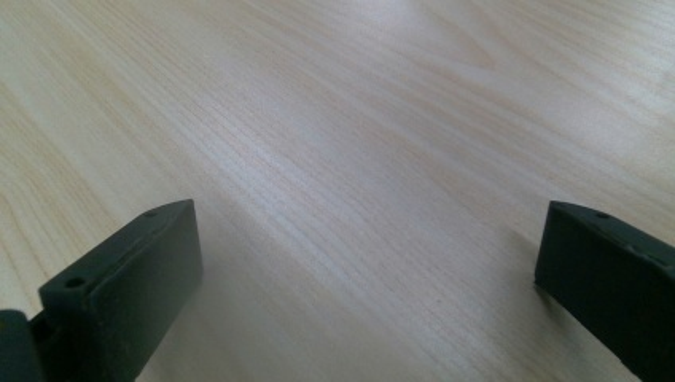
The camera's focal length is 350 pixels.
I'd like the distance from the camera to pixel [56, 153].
approx. 0.113 m

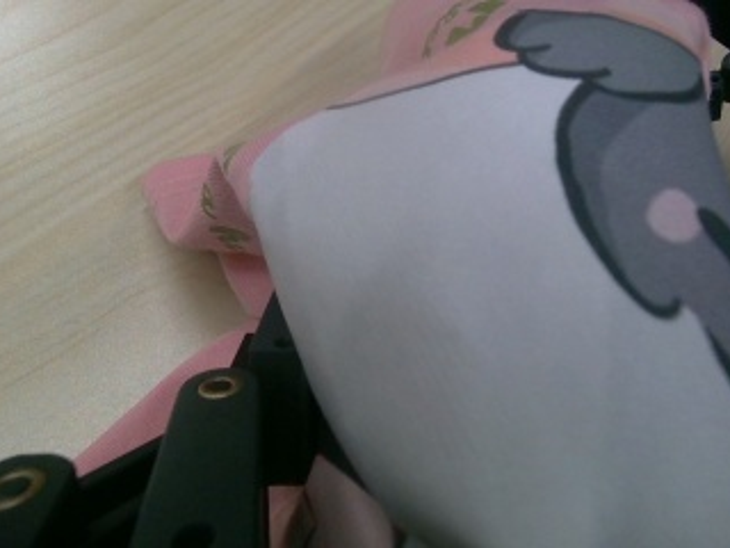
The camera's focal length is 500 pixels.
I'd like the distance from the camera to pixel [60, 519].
approx. 0.057 m

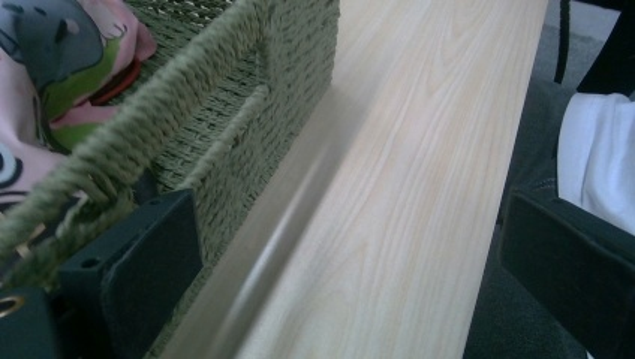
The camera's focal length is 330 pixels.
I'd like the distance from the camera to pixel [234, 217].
approx. 0.183 m

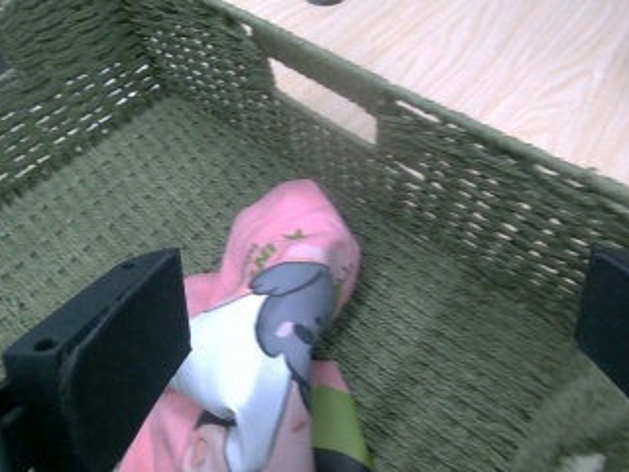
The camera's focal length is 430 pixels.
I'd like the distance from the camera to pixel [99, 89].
approx. 0.332 m

